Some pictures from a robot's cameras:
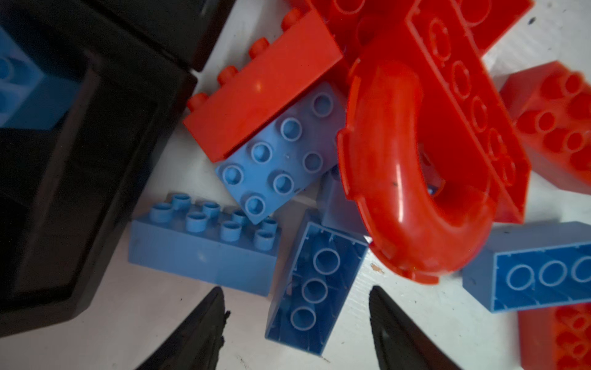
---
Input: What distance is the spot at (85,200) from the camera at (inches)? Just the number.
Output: 3.1
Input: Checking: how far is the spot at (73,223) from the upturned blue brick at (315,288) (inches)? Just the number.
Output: 4.3
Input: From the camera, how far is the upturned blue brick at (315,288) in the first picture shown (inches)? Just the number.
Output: 4.3
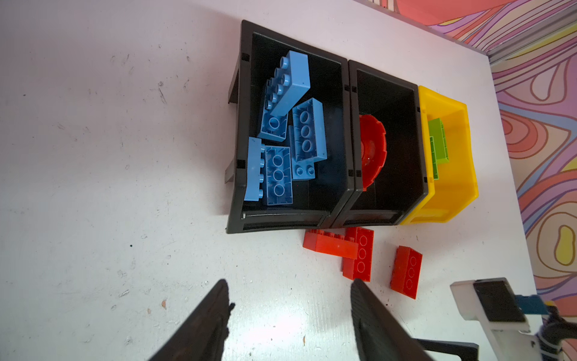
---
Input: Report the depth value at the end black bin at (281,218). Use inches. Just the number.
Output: 8.4
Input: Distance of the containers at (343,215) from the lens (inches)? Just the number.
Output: 9.3
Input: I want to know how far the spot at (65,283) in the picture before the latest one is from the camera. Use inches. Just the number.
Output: 3.6
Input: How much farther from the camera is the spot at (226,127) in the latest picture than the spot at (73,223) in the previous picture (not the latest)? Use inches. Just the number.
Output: 6.3
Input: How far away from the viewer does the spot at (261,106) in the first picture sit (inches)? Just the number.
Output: 3.2
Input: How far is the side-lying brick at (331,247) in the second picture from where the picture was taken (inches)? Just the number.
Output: 9.6
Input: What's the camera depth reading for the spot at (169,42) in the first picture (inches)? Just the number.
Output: 2.8
